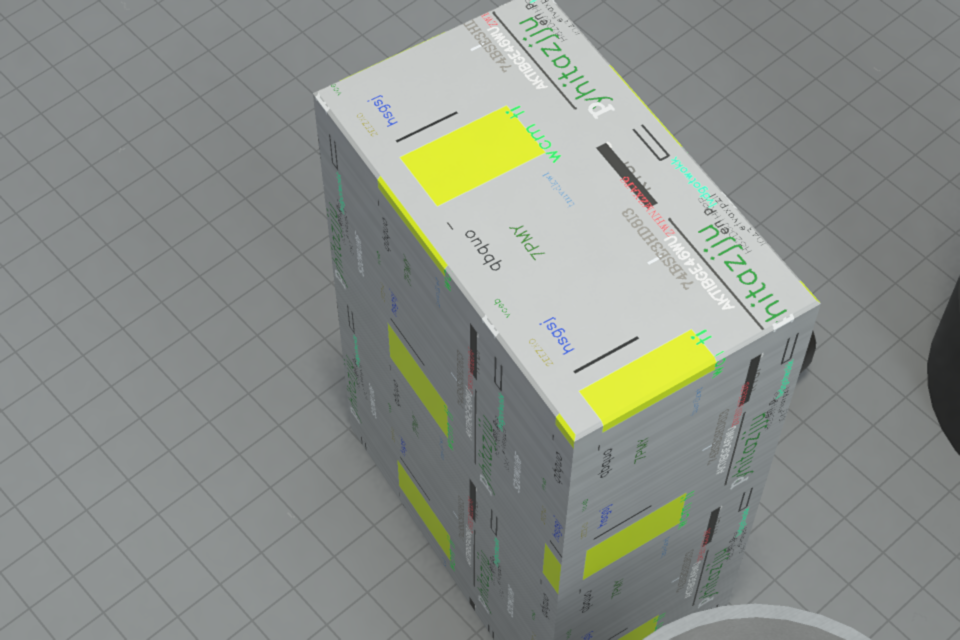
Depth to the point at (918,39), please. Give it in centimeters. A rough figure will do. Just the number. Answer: 59
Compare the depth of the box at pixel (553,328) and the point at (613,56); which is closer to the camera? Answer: box at pixel (553,328)
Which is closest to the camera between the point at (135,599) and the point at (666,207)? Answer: point at (666,207)
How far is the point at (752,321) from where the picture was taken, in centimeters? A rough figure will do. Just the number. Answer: 35
